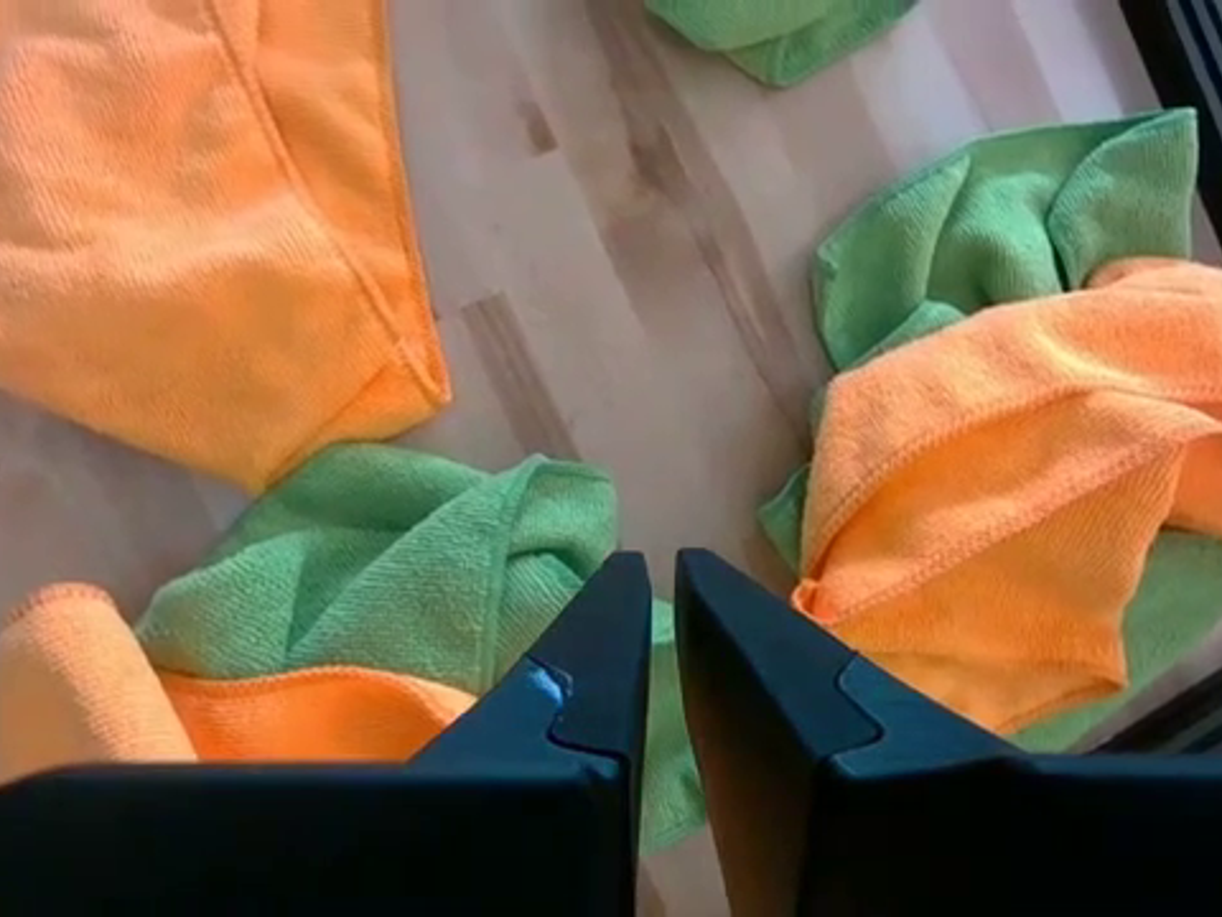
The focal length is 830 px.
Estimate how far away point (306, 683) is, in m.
0.25
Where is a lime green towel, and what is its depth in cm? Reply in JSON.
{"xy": [782, 39], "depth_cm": 32.6}
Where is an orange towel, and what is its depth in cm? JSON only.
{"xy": [1080, 421], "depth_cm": 27.3}
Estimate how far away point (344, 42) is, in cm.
30.6
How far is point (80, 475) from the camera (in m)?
0.29
